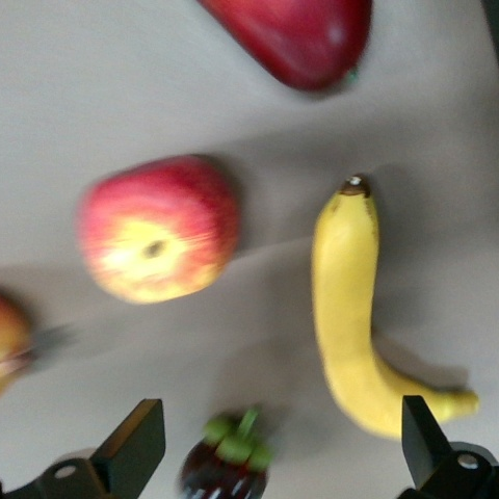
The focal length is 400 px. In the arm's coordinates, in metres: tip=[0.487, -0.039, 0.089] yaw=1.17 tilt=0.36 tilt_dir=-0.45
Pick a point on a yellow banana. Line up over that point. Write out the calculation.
Yellow banana: pixel (346, 312)
Where the gripper would land: (296, 283)
Offset right in the picture ≈ 0.030 m
Offset up in the picture ≈ -0.001 m
Picture right, in the arm's axes = (cos(yaw), sin(yaw)) = (cos(1.17), sin(1.17)) = (0.390, 0.921)
Picture up, in the arm's axes = (-sin(yaw), cos(yaw)) = (-0.921, 0.390)
Move = offset right × picture right + offset up × picture up = 0.030 × (0.390, 0.921) + (-0.001) × (-0.921, 0.390) = (0.013, 0.027) m
New position = tip + move = (0.487, -0.039) + (0.013, 0.027) = (0.500, -0.012) m
Distance to move = √(0.013² + 0.027²) = 0.030 m
Lined up before moving (within 0.02 m)? 0.030 ≥ 0.02, so no
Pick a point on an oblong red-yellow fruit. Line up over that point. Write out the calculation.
Oblong red-yellow fruit: pixel (297, 36)
Where the gripper would land: (296, 283)
Offset right in the picture ≈ 0.007 m
Offset up in the picture ≈ 0.135 m
Picture right, in the arm's axes = (cos(yaw), sin(yaw)) = (cos(1.17), sin(1.17)) = (0.390, 0.921)
Picture up, in the arm's axes = (-sin(yaw), cos(yaw)) = (-0.921, 0.390)
Move = offset right × picture right + offset up × picture up = 0.007 × (0.390, 0.921) + 0.135 × (-0.921, 0.390) = (-0.122, 0.059) m
New position = tip + move = (0.487, -0.039) + (-0.122, 0.059) = (0.365, 0.020) m
Distance to move = √((-0.122)² + 0.059²) = 0.136 m
Lined up before moving (within 0.02 m)? 0.136 ≥ 0.02, so no
